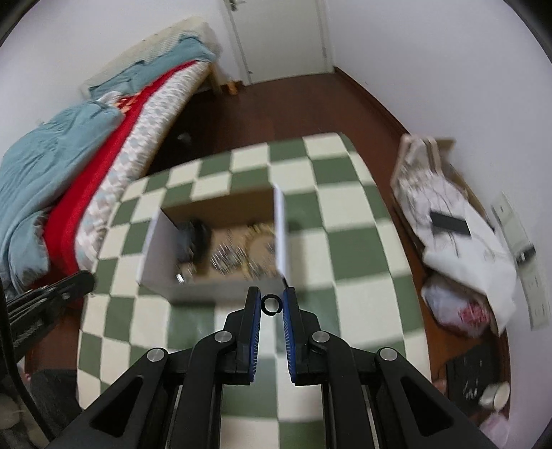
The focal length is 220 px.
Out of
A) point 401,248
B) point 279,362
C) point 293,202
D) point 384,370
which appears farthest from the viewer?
point 293,202

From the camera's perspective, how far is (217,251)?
1.031 feet

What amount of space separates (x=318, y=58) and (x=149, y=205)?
2.22m

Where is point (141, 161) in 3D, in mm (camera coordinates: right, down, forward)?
(-450, -218, 623)

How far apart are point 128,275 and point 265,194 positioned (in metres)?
0.28

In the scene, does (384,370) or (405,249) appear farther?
(405,249)

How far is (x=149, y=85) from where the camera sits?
3.960ft

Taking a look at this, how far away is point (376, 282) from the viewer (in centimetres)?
25.0

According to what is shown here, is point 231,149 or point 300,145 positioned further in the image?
point 231,149

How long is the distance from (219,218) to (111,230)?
30.2 centimetres

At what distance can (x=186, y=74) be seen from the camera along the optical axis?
3.686 feet

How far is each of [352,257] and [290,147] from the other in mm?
263

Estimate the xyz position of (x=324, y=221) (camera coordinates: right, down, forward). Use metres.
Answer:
(0.069, -0.005, 0.315)

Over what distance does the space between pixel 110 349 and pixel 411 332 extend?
0.45 metres

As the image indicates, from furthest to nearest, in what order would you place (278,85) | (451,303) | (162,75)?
1. (278,85)
2. (162,75)
3. (451,303)

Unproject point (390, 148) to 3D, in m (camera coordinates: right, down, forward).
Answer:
(0.633, -0.430, 1.060)

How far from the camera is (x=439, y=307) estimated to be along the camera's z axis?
1.642ft

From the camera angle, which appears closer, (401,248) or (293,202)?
(401,248)

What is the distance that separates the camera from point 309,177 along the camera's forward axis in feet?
1.22

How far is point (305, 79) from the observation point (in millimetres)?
1834

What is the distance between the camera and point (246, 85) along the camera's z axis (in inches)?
77.10

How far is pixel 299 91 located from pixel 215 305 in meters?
1.86

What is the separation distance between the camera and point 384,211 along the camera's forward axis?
307 millimetres
